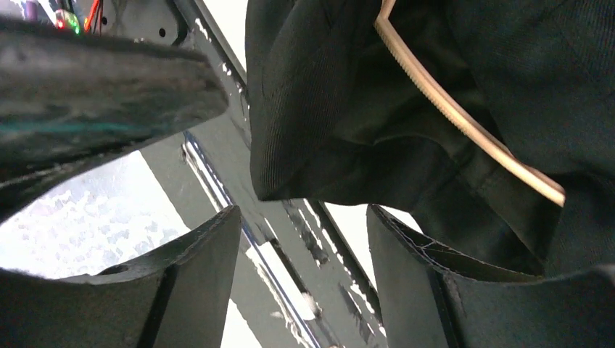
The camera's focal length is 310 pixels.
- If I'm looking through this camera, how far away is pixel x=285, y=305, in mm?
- Roughly 249 mm from the viewpoint.
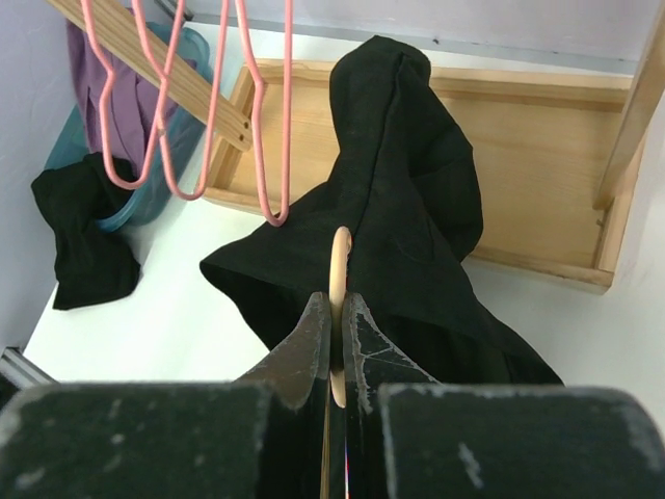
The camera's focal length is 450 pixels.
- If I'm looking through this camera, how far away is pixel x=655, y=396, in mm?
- Roughly 442 mm from the viewpoint.
